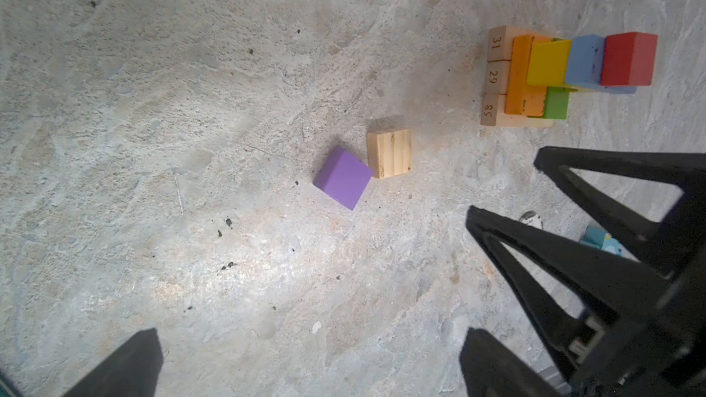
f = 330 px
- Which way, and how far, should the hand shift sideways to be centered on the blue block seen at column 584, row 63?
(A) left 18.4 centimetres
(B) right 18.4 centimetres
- B
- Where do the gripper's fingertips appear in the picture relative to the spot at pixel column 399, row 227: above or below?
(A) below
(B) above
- A
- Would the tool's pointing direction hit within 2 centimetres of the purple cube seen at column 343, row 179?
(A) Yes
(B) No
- B
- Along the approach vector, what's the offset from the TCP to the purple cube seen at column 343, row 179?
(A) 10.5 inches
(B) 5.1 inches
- B
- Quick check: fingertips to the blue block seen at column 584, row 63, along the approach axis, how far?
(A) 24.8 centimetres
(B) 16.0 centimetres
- B
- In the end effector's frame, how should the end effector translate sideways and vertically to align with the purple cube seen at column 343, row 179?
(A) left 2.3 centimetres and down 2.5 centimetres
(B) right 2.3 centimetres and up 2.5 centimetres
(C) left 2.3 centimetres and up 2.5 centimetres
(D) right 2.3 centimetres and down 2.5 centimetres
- D
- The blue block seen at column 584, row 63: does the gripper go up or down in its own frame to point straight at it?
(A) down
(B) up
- B
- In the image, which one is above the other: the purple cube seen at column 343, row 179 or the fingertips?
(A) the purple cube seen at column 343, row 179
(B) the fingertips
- A
